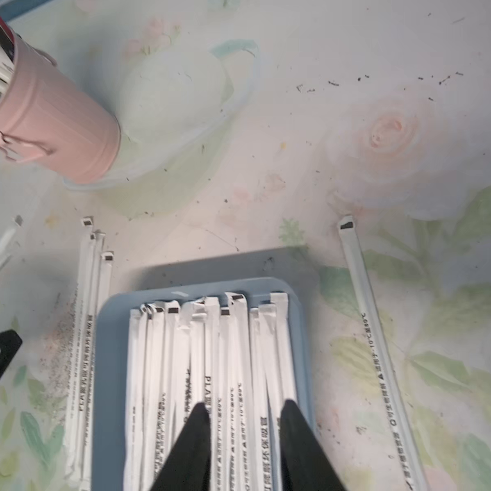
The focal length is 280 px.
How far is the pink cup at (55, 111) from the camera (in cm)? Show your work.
Physical span: about 9.0 cm
Edges: (22, 162), (74, 84)
Apparent span = sqrt((74 - 22)^2 + (162 - 84)^2) = 94 px
Distance from the camera = focal length * physical span / apparent span = 280 * 9.0 / 94 = 26.8 cm
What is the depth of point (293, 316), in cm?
23.6
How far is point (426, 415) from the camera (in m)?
0.199
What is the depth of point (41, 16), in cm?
45.0
